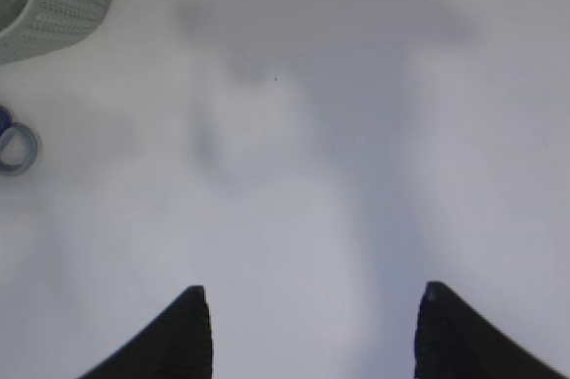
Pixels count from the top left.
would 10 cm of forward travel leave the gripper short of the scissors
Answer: Yes
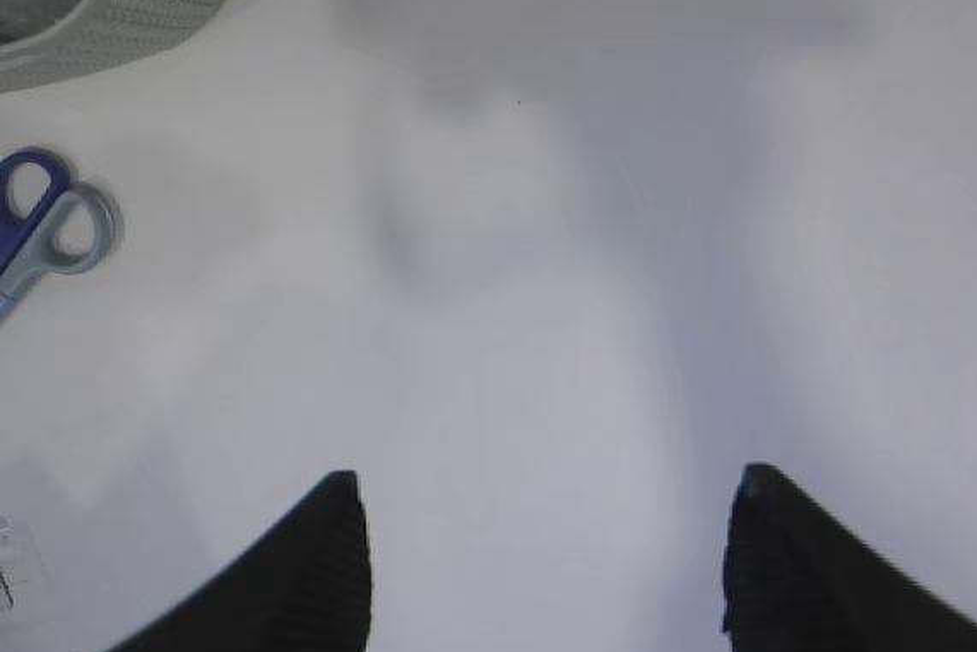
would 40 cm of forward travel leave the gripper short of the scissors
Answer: No
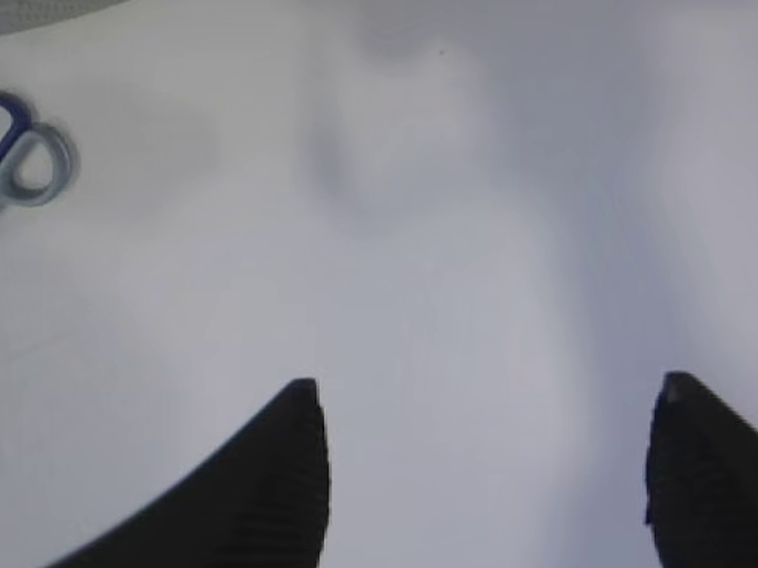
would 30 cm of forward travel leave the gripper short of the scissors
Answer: No
